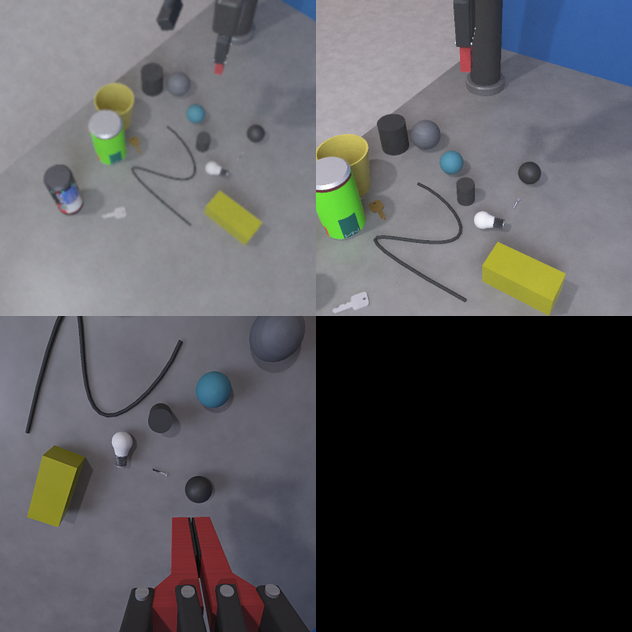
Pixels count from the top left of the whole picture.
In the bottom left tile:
Range to the cylinder at pixel (160, 418)?
Around 31.4 centimeters.

If you stretched a string from the cylinder at pixel (160, 418) straight to the bolt at pixel (160, 472), how long would it be?
Around 9.5 centimeters.

distance camera the bolt at pixel (160, 472)
Around 38.3 centimeters.

Depth of the bulb at pixel (121, 448) from the viewer?
Around 34.3 centimeters.

I need to know which is nearer the camera, the block at pixel (55, 485) or the ball at pixel (213, 389).
The ball.

Estimate the distance between the camera and the spot at pixel (2, 449).
Around 37.6 centimeters.

